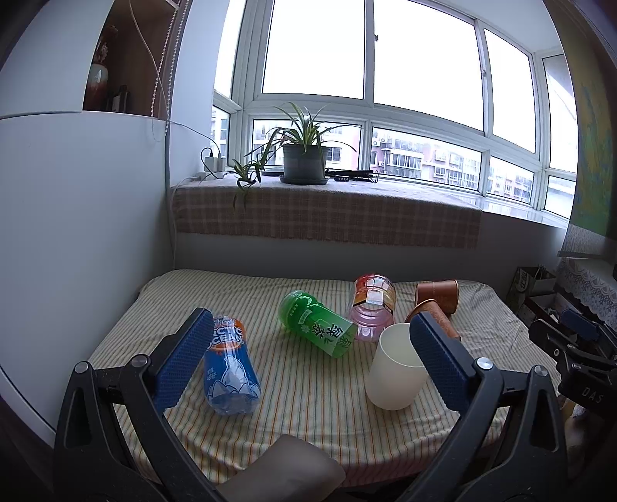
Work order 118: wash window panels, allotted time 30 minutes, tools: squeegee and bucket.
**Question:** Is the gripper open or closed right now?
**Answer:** It is open.

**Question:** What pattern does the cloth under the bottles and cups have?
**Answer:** The cloth has thin stripes running along it.

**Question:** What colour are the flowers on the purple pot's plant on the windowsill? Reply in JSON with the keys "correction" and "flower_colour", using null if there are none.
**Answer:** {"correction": "The pot is grey, not purple, and its plant has green leaves with no flowers to be seen.", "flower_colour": null}

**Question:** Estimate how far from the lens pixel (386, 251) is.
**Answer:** 62 cm

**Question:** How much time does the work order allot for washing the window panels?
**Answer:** The work order allots 30 minutes for washing the window panels.

